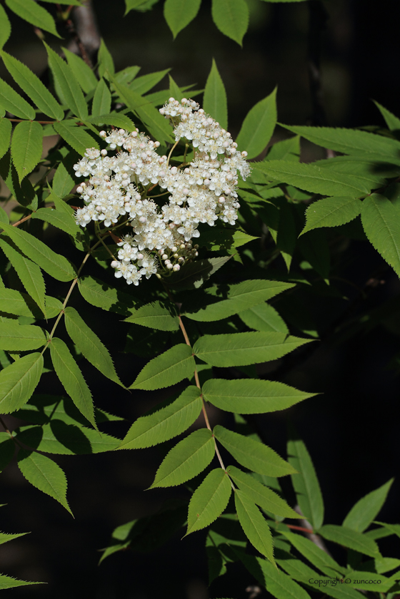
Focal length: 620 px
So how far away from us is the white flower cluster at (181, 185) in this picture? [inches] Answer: The distance from the camera to the white flower cluster at (181, 185) is 11.3 in.
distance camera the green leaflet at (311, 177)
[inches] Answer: From the lens, the green leaflet at (311, 177) is about 12.0 in away.
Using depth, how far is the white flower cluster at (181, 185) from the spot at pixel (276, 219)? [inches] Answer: The Euclidean distance from the white flower cluster at (181, 185) to the spot at pixel (276, 219) measures 2.6 in.
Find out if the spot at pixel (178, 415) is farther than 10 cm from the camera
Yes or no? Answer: yes
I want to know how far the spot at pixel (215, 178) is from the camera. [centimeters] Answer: In this image, the depth of the spot at pixel (215, 178) is roughly 29.0 cm.
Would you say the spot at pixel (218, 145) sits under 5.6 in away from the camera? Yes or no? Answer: no
